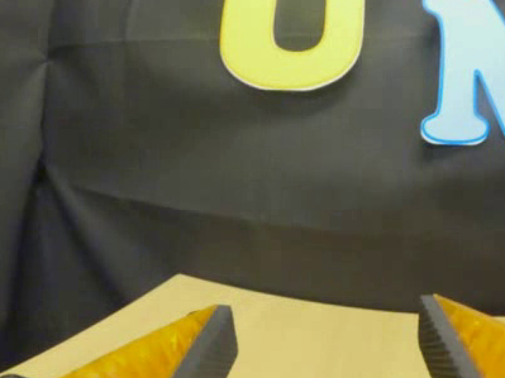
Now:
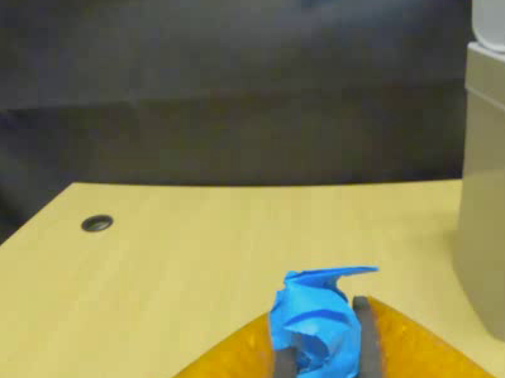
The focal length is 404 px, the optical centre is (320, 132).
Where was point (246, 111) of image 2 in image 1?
[355, 243]
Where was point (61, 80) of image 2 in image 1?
[184, 184]
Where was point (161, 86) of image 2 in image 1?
[280, 209]
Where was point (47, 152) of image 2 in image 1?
[156, 241]
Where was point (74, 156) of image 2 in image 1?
[182, 250]
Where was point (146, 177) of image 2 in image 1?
[249, 283]
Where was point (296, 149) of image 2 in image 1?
[394, 281]
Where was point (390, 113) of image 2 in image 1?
[486, 256]
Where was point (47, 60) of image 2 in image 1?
[173, 163]
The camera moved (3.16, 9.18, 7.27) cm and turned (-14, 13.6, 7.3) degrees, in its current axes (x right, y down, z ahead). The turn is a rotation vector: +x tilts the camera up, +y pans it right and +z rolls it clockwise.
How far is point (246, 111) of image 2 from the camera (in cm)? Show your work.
Same point in image 1: (355, 243)
Lens distortion: too large to triangulate
Depth by eye ≈ 67.6 cm
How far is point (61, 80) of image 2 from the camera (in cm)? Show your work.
Same point in image 1: (184, 184)
Lens distortion: too large to triangulate
Depth by eye ≈ 63.2 cm
